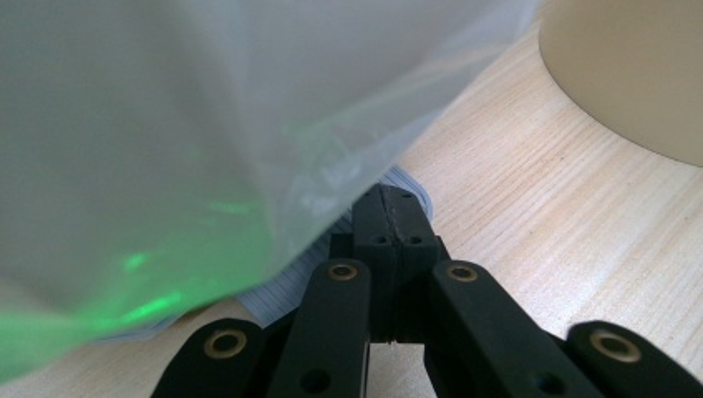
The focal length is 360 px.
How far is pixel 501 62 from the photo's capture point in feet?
0.641

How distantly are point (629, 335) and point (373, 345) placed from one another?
6.6cm

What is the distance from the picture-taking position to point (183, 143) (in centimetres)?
14.3

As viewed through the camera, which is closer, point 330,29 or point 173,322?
point 173,322

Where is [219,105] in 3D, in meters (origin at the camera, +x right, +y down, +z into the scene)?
(-0.054, -0.038, 0.146)

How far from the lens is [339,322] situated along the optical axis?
0.058 metres

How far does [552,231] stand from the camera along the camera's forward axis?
0.138 m

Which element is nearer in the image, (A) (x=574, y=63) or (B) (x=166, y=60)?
(B) (x=166, y=60)

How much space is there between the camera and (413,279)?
3.09 inches

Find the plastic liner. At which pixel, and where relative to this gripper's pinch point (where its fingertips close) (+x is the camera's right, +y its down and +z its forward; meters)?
[208, 125], offset (-0.068, -0.038, 0.033)

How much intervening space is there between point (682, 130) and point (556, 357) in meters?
0.171

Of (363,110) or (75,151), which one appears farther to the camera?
(363,110)

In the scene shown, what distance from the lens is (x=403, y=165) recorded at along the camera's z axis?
150mm

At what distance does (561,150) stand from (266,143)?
0.132 metres

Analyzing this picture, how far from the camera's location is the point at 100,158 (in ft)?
0.433

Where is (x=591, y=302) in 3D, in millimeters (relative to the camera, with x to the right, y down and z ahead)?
(83, 36, 124)

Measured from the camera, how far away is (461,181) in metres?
0.147

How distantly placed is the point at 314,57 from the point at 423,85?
0.055 meters
